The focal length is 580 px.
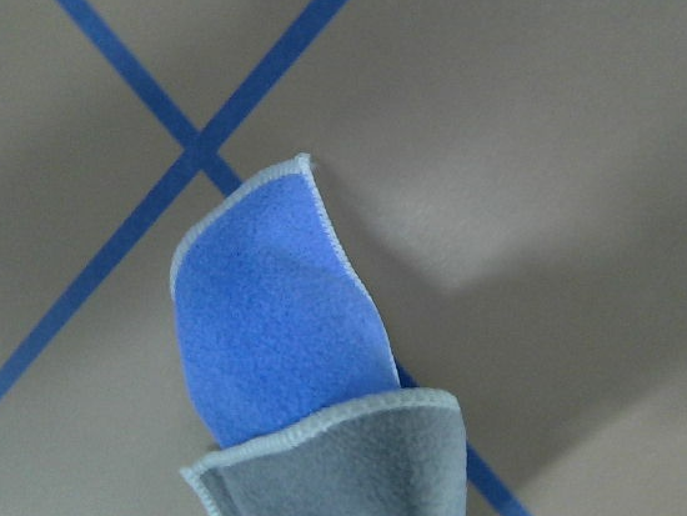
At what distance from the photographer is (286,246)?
21.2 cm

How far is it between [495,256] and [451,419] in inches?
2.28

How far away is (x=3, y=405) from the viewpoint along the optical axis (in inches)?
11.36

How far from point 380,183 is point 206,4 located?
9.3 centimetres

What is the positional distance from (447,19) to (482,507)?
179 millimetres

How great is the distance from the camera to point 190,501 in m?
0.264

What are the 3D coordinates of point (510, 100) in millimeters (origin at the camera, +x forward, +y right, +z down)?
(191, 56, -52)

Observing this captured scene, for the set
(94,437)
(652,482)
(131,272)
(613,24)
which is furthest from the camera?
(94,437)

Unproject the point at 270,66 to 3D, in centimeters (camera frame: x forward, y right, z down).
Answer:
(21.4, -2.7, -7.0)

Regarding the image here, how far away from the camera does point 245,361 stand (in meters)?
0.208

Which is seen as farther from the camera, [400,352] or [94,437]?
[94,437]

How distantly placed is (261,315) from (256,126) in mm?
72

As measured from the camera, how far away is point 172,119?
0.754 ft

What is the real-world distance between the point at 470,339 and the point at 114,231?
6.07 inches

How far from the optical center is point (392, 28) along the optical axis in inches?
7.78

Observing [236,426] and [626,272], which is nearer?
[626,272]

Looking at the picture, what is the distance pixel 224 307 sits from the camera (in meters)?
0.214

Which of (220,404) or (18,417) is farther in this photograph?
(18,417)

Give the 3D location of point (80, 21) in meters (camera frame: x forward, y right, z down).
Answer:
(0.234, -0.105, -0.095)

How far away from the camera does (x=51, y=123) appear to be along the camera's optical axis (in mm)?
247

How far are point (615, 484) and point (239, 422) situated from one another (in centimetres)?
13.8

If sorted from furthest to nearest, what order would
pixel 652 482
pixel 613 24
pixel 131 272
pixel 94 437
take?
pixel 94 437 → pixel 131 272 → pixel 652 482 → pixel 613 24

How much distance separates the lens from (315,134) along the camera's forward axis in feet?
0.700
